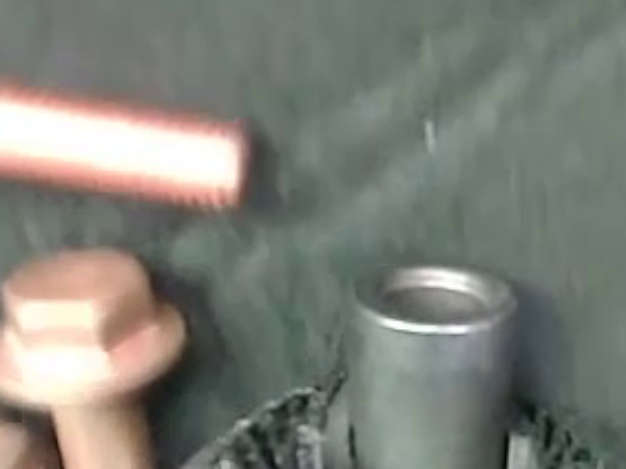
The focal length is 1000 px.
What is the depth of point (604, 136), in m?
0.134
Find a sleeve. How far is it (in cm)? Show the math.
Position in the image: (432, 363)
Edges: (354, 432), (504, 437)
Span in pixels = sqrt((504 - 354)^2 + (437 - 432)^2) = 150 px
Real span ≈ 1.9 cm
Distance = focal length * real span / span in pixels = 1000 * 1.9 / 150 = 12.7 cm
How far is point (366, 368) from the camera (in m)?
0.122
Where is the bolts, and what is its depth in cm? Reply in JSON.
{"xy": [76, 341], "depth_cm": 13.9}
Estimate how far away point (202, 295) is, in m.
0.151
